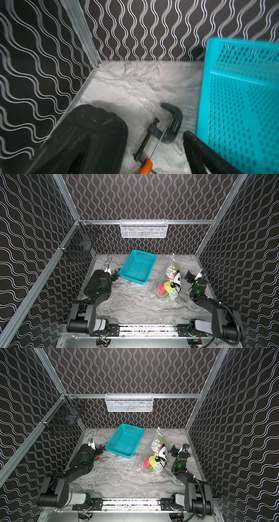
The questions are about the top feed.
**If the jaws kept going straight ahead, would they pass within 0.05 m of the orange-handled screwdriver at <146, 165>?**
no

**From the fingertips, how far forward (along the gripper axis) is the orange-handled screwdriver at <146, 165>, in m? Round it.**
0.03 m

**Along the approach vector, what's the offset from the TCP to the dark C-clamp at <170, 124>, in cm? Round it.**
10 cm

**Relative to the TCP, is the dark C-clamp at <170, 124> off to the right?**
yes

